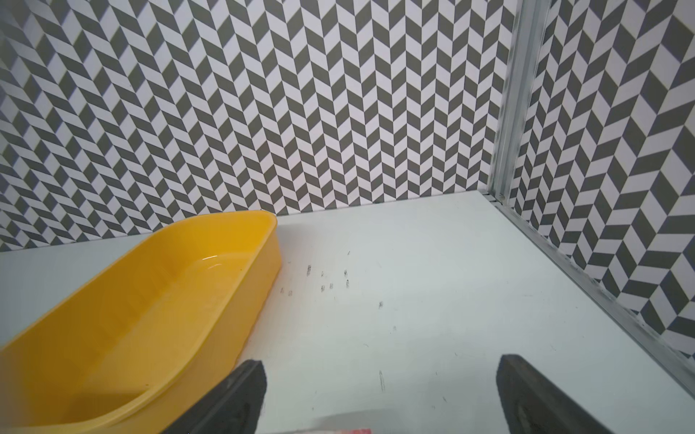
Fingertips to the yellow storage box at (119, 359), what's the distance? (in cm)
27.8 cm.
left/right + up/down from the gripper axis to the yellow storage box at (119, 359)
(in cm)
Left 23.2 cm, down 12.4 cm.
